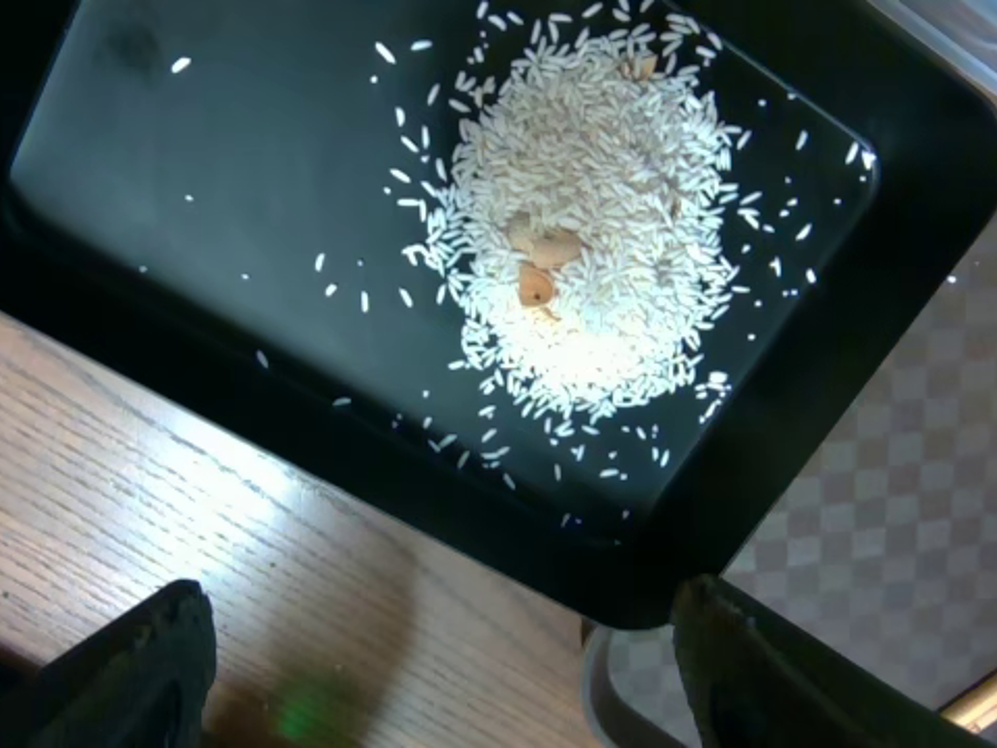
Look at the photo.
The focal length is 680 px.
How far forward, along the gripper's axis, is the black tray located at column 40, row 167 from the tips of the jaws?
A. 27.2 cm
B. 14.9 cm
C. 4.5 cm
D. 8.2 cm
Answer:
B.
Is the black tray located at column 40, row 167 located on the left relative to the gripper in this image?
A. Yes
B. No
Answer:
A.
